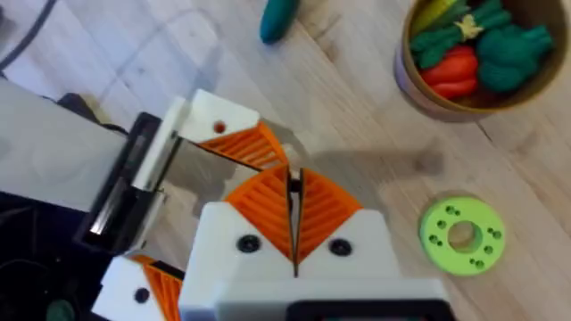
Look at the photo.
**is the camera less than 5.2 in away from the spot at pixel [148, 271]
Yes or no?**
No

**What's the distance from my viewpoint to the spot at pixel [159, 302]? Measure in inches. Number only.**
8.7

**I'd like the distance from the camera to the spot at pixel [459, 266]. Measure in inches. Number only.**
14.5

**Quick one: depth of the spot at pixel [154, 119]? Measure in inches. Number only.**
9.3

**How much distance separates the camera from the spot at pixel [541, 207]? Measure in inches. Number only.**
14.9

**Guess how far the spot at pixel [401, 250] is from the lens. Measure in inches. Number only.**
15.6

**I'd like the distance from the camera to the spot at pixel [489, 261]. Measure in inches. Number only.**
14.4

